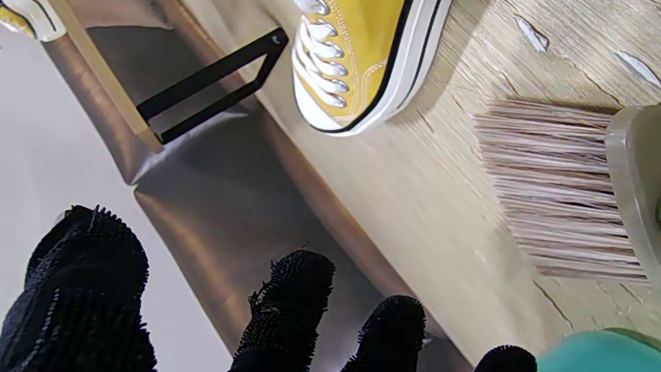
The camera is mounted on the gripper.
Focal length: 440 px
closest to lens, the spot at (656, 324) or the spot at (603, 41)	The spot at (603, 41)
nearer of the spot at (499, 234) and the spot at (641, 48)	The spot at (641, 48)
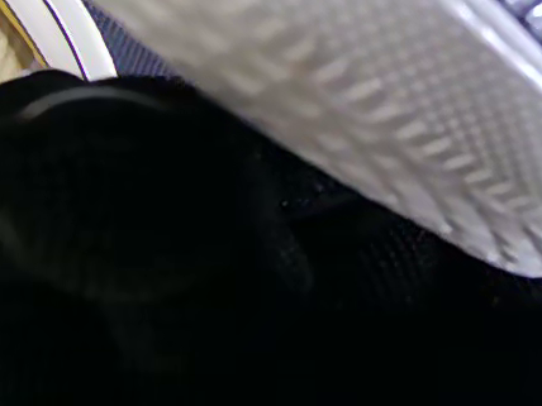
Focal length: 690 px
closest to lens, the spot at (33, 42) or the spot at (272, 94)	The spot at (272, 94)
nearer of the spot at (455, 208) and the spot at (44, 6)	The spot at (455, 208)
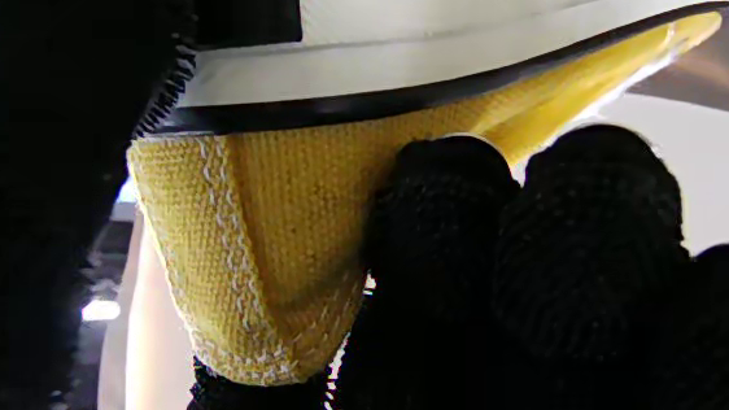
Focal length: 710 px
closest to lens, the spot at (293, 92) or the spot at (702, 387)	The spot at (702, 387)
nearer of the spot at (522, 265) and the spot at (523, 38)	The spot at (522, 265)
